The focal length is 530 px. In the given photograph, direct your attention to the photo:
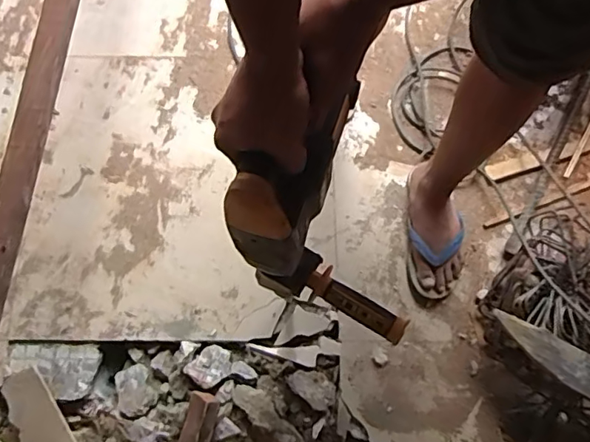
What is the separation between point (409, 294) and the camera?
3.313ft

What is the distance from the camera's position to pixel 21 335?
0.951m

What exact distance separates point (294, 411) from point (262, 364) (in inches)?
3.90

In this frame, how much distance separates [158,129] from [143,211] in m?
0.185

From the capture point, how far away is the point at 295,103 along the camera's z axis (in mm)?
415

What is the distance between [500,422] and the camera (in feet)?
3.067

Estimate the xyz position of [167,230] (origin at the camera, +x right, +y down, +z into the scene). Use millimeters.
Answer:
(-251, 19, 1029)

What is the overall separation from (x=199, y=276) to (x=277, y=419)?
301 mm

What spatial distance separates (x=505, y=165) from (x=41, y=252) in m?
0.934

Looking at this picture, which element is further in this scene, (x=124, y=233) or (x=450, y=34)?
(x=450, y=34)

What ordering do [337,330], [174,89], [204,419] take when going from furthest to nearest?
[174,89], [337,330], [204,419]

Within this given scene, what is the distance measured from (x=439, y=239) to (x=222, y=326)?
1.411 feet

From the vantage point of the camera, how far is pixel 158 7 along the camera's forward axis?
4.022 ft

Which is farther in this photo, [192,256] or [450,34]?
[450,34]

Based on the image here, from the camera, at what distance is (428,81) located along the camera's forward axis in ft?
3.813

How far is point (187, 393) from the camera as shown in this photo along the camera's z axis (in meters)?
0.928

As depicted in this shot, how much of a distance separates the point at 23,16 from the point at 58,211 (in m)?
0.496

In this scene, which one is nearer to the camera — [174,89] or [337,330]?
[337,330]

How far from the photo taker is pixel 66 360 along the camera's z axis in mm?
951

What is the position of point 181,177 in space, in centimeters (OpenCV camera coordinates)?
(-23.2, -8.8, 107.1)

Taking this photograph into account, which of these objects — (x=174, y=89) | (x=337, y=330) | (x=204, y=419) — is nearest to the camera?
(x=204, y=419)

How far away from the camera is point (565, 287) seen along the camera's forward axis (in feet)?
3.110

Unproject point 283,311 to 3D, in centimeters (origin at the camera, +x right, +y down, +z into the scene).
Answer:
(-2.4, 17.1, 98.6)
